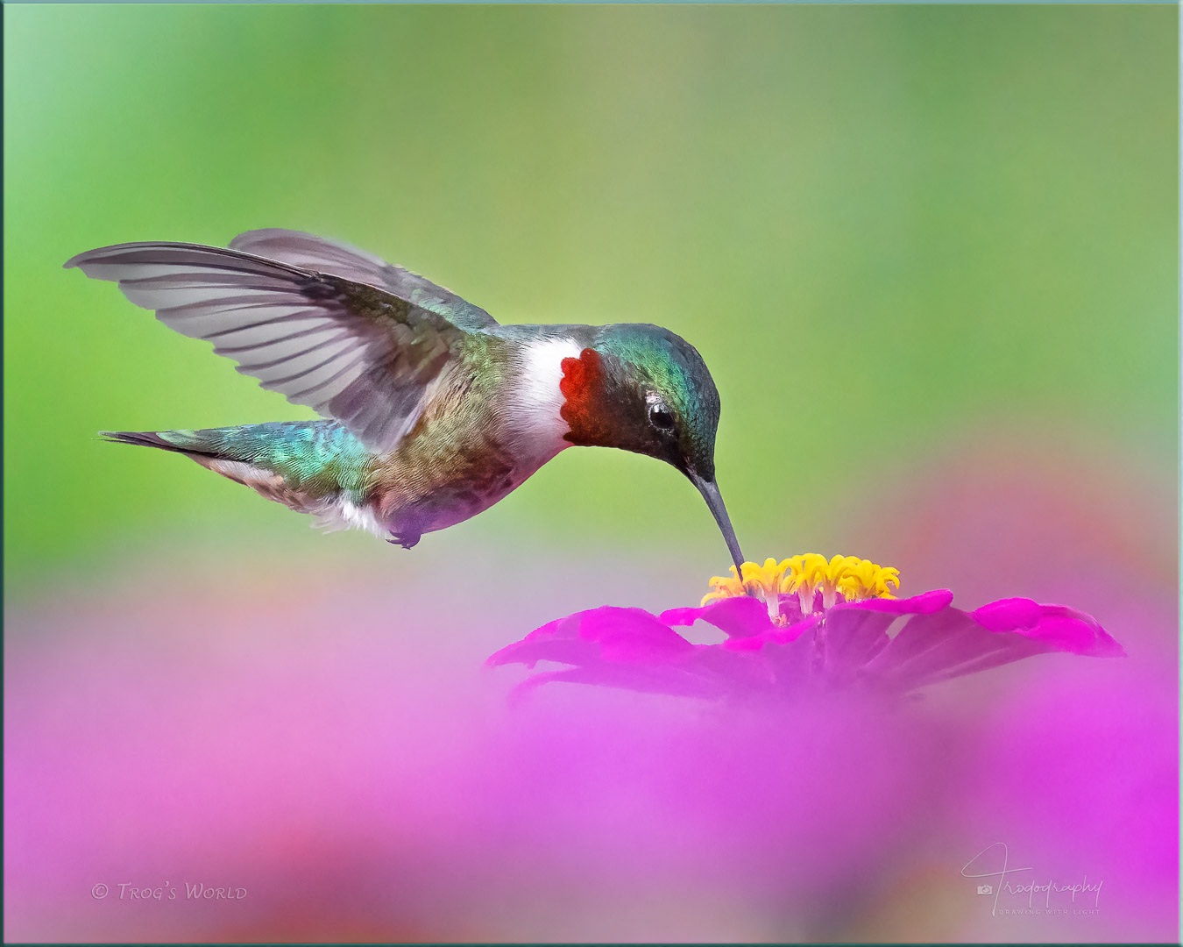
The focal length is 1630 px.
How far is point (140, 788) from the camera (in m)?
0.242
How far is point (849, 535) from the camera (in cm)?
27.7
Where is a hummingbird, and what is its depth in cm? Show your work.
Pixel: (406, 385)
Endpoints: (70, 267), (713, 446)
Span in pixels = √((713 - 70)² + (446 - 267)²) = 667 px
True span ≈ 8.4 cm
Depth = focal length · true span / span in pixels = 1630 · 8.4 / 667 = 20.5 cm
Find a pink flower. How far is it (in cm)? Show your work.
Pixel: (801, 635)
Endpoints: (489, 658), (1099, 625)
Span in pixels = √((1099 - 489)² + (658 - 625)²) = 611 px
True span ≈ 6.7 cm
Depth = focal length · true span / span in pixels = 1630 · 6.7 / 611 = 17.9 cm
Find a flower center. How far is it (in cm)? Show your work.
Pixel: (806, 581)
Endpoints: (711, 586), (898, 577)
Span in pixels = √((898 - 711)² + (586 - 577)²) = 187 px
True span ≈ 2.3 cm
Depth = focal length · true span / span in pixels = 1630 · 2.3 / 187 = 20.0 cm
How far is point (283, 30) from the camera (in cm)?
27.6
